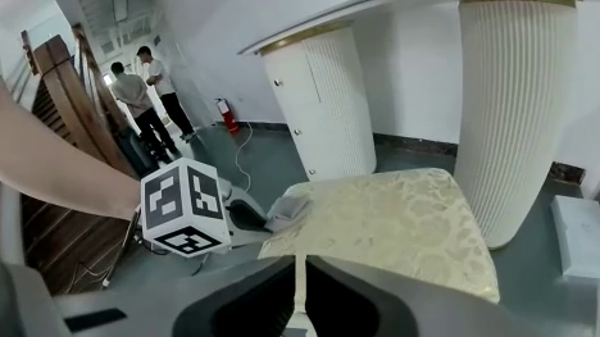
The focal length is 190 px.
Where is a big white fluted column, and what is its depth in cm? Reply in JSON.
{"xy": [314, 69], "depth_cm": 64.9}
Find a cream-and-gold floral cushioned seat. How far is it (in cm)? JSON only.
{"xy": [400, 222], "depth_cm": 25.9}
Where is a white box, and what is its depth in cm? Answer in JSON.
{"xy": [183, 213], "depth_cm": 14.9}
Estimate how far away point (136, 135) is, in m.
1.995
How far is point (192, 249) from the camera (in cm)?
18.1
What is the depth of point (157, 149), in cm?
267.1
